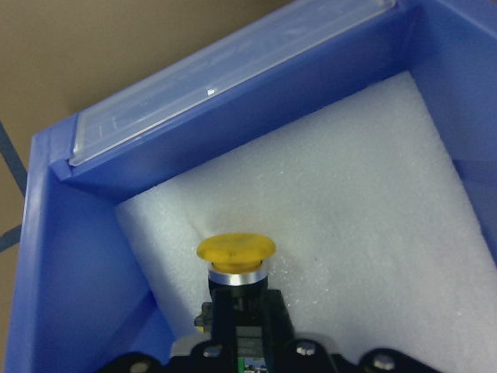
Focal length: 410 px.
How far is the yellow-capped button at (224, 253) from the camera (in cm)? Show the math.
Real span ≈ 3.7 cm
Edges: (197, 253), (274, 253)
Apparent span = 274 - 197 = 77 px
Distance = focal length * real span / apparent span = 410 * 3.7 / 77 = 19.7 cm
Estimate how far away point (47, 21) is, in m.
0.262
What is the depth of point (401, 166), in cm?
21.6
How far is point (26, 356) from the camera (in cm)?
14.1
